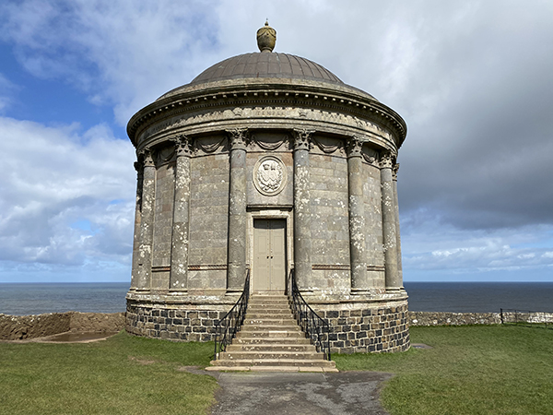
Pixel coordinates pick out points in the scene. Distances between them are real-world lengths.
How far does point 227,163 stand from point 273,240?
3176 mm

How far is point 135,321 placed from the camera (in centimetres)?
1559

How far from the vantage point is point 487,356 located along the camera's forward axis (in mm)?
13430

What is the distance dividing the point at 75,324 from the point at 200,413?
13781mm

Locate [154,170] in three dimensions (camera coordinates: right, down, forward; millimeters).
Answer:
(-4857, -1485, 16781)

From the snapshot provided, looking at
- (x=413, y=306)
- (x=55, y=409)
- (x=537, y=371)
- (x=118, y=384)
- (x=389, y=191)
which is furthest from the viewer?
(x=413, y=306)

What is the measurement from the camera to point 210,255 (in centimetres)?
1460

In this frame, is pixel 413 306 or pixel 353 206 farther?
pixel 413 306

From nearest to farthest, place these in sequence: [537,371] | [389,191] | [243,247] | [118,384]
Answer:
[118,384] < [537,371] < [243,247] < [389,191]

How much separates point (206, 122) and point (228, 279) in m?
5.63

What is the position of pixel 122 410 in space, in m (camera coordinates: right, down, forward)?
(-2.44, 3.22, 6.68)

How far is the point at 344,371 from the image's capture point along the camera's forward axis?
10.4 metres

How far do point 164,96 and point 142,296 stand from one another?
25.1ft

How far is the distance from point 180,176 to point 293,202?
4206 millimetres

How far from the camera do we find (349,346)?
1345cm

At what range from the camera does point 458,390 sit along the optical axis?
8445mm

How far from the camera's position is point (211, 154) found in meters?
15.4

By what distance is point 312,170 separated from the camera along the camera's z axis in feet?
49.3

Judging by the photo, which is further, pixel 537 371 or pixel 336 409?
pixel 537 371

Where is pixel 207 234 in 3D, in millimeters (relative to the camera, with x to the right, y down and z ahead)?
(-2406, 953, 14781)

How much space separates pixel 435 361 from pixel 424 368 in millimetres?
1507

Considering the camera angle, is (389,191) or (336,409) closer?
(336,409)

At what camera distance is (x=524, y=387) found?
894 centimetres
